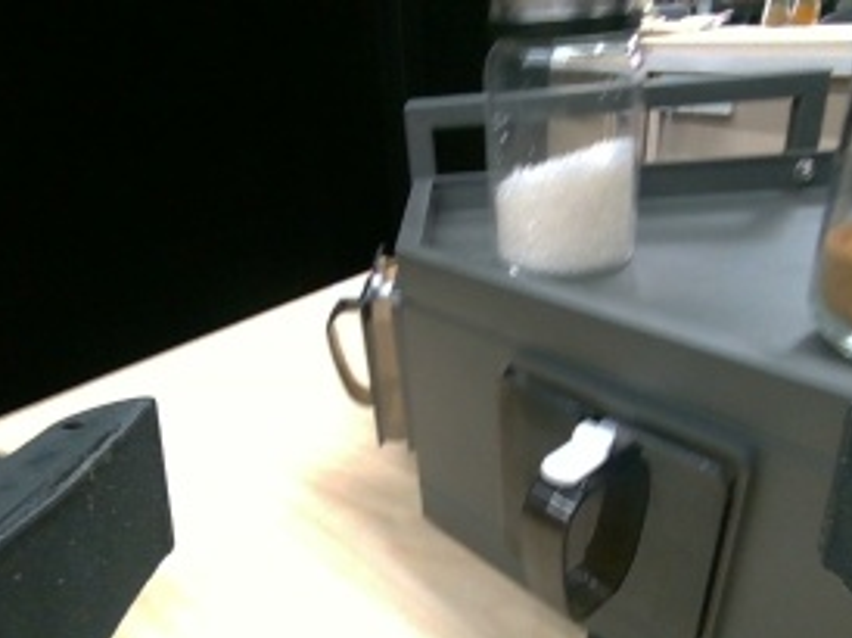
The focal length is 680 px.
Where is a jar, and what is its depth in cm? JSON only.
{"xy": [564, 66], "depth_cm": 22.3}
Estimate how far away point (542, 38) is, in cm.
22.6
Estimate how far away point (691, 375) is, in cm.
17.4
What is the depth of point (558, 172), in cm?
23.5
